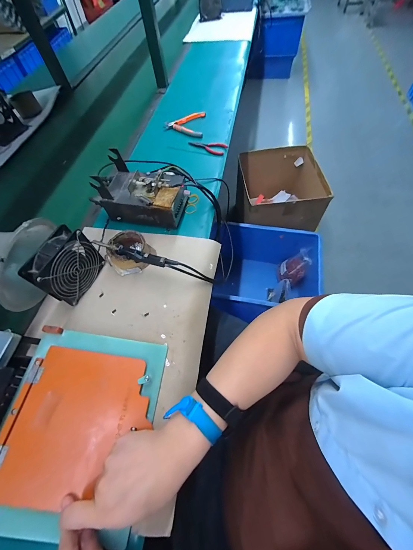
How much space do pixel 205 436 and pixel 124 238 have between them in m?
0.422

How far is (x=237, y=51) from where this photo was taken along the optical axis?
1.077 m

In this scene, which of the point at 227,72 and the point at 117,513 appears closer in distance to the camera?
the point at 117,513

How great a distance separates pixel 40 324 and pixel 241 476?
0.448m

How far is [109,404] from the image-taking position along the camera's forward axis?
1.178 ft

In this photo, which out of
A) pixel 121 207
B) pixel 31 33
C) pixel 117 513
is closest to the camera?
pixel 117 513

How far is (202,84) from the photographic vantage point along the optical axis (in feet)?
3.130

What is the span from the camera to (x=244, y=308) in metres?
1.058

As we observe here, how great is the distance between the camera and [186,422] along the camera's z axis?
29.7cm

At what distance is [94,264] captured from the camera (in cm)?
48.5

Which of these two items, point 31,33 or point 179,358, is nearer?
point 179,358

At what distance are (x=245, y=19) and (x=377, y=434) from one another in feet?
6.225

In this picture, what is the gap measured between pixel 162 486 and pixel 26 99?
1264mm

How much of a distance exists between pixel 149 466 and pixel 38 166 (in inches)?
36.48

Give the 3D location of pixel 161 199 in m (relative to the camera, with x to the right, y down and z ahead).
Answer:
(-0.099, -0.169, 0.508)

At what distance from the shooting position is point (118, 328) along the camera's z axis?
0.440 m

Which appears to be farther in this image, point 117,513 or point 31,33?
point 31,33

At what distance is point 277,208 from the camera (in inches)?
44.22

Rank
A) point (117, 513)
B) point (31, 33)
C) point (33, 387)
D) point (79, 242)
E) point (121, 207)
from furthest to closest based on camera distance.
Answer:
point (31, 33) > point (121, 207) > point (79, 242) > point (33, 387) > point (117, 513)

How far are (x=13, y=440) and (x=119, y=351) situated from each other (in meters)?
0.179

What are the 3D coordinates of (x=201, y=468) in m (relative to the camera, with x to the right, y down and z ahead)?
(-0.009, 0.387, 0.457)

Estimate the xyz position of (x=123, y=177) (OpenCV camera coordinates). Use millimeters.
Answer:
(-205, -240, 563)

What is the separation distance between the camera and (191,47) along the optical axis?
1148 mm
